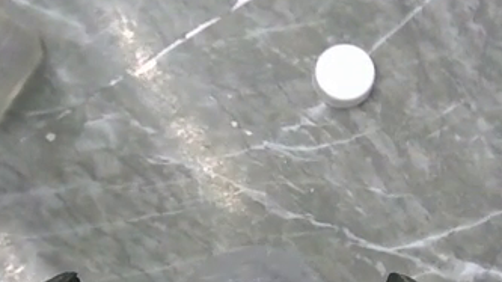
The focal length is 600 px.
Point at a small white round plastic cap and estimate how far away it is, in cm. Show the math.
Pixel: (342, 68)
Edge pixels: (344, 44), (344, 107)
Span in pixels = 107 - 44 = 63 px
Actual span: about 4.2 cm
Distance from the camera = focal length * actual span / span in pixels = 600 * 4.2 / 63 = 40.0 cm
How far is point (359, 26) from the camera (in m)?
0.40
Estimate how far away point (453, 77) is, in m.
0.39
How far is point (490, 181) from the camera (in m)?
0.38
